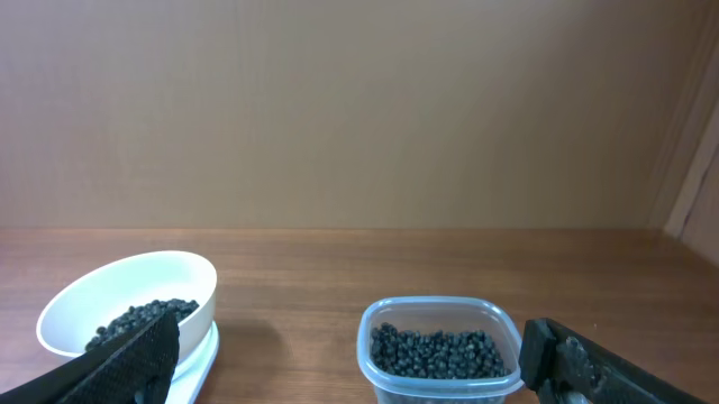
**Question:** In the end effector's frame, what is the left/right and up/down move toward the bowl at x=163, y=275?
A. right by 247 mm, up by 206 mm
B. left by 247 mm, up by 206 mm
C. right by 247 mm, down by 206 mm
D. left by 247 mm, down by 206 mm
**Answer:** D

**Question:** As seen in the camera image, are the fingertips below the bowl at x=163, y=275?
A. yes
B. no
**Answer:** A

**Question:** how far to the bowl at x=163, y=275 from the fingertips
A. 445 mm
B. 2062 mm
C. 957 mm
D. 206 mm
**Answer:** A

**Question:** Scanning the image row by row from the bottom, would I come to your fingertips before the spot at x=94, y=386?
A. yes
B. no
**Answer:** B

